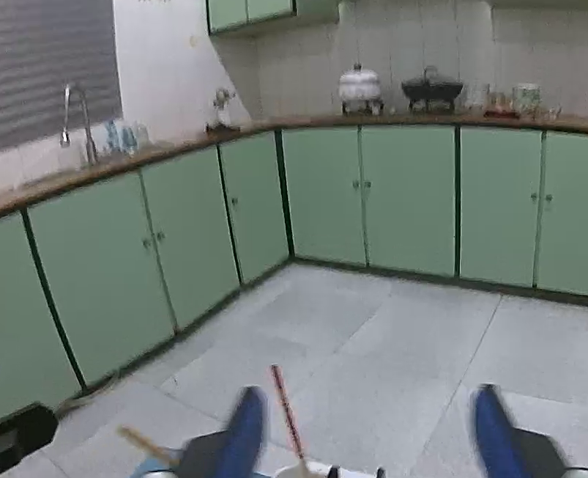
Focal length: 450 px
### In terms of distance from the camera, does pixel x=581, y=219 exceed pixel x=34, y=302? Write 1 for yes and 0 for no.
1

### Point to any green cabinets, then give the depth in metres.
x=98, y=277, 1.54 m

